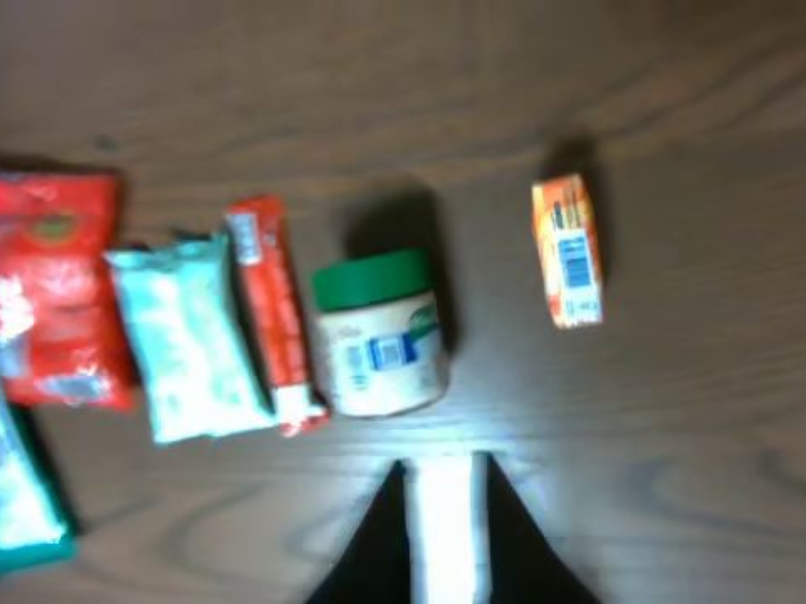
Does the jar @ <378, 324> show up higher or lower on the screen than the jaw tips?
In the photo, the jar @ <378, 324> appears higher than the jaw tips.

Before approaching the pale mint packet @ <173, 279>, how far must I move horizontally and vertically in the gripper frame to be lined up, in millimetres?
The in-plane displacement from the gripper axis to the pale mint packet @ <173, 279> amounts to 165 millimetres left and 60 millimetres down.

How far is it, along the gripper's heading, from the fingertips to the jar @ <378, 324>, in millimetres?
Around 177 millimetres forward.

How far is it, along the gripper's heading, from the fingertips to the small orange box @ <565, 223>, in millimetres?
Around 188 millimetres forward.

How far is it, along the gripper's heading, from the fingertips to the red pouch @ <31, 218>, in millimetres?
Around 272 millimetres forward.

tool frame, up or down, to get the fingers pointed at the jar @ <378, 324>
In gripper coordinates, the vertical direction toward the jar @ <378, 324> is down.

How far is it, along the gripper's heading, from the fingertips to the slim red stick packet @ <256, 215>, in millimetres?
Around 266 millimetres forward.

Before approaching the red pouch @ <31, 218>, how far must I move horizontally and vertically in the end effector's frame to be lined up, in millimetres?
The alignment correction needed for the red pouch @ <31, 218> in the gripper's own frame is 266 millimetres left and 28 millimetres down.

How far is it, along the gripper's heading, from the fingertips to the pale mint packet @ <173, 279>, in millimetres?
Around 245 millimetres forward.

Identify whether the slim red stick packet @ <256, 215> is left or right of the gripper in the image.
It's left for the slim red stick packet @ <256, 215>.

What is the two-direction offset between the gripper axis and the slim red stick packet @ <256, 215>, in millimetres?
To center the slim red stick packet @ <256, 215> on the tool axis, the gripper moves 114 millimetres left and 24 millimetres down.

